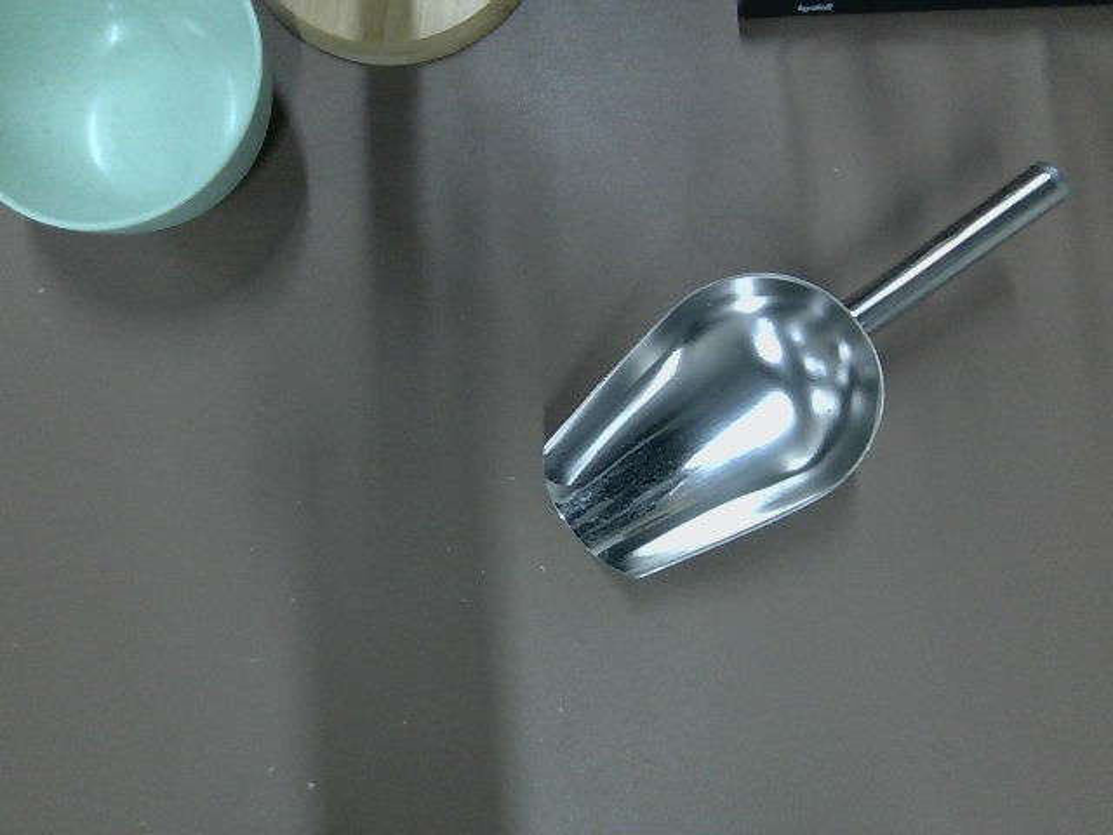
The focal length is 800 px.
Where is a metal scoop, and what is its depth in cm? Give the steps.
Location: (722, 427)
Edge pixels: (775, 273), (862, 457)
Size in pixels = sqrt((862 - 775)^2 + (457 - 273)^2) = 204 px
Real size ≈ 8.1 cm
Distance = focal length * real size / size in pixels = 800 * 8.1 / 204 = 31.8 cm
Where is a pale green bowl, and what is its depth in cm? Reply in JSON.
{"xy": [122, 105], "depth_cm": 37.2}
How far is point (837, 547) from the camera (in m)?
0.355
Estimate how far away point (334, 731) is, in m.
0.361
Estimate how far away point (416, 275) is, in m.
0.370
